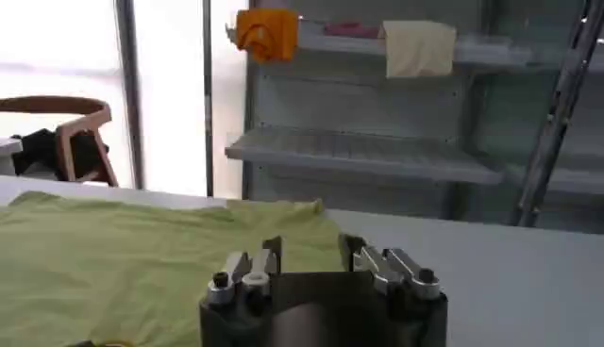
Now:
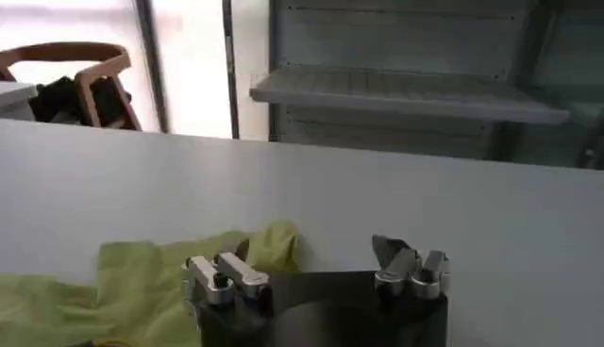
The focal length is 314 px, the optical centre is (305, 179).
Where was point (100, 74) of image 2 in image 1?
[81, 127]
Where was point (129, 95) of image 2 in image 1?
[107, 148]
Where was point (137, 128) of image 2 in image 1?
[112, 180]
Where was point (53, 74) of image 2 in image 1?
[31, 124]
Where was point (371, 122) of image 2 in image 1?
[338, 178]
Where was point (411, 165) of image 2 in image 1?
[361, 221]
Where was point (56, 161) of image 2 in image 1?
[48, 216]
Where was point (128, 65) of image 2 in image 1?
[109, 119]
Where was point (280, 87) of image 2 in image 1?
[254, 146]
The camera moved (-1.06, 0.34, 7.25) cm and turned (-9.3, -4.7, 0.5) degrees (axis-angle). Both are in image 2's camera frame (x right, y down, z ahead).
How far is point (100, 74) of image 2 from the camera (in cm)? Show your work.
Same point in image 1: (81, 127)
Lens distortion: small
Without the rotation = (81, 127) rotated by (9.3, 4.7, -0.5) degrees = (109, 79)
Disparity in x = 109 - 100 = 9 px, too small to triangulate
Depth ≈ 125.8 cm
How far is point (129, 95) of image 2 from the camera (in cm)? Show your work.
Same point in image 1: (107, 148)
Lens distortion: small
Without the rotation = (107, 148) rotated by (9.3, 4.7, -0.5) degrees = (136, 100)
Disparity in x = 136 - 129 = 7 px, too small to triangulate
Depth ≈ 156.7 cm
